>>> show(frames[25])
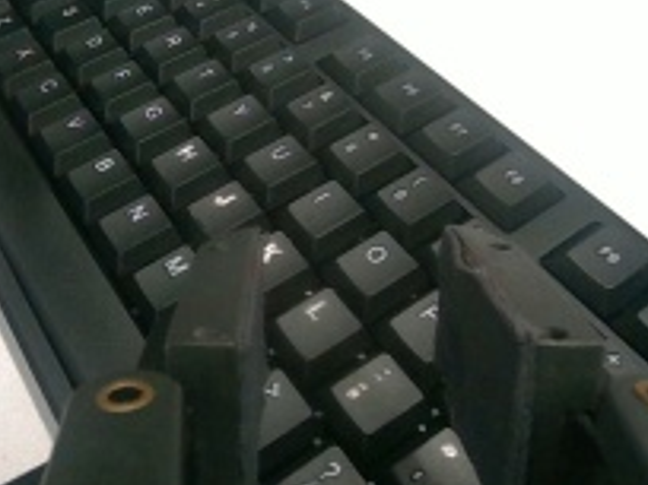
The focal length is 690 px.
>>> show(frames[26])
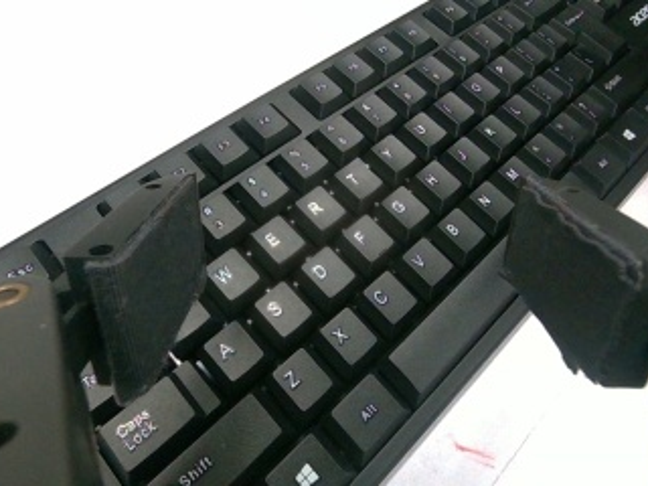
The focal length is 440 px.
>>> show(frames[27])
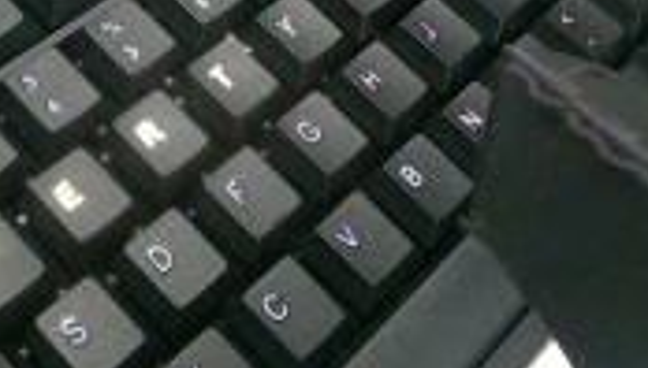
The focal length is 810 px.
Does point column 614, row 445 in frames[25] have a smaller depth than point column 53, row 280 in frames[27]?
Yes.

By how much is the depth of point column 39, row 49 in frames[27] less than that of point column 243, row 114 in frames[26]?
2.4 cm.

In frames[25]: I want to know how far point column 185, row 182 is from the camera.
16.6 cm.

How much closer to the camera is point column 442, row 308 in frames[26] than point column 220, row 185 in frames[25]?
2.9 cm.

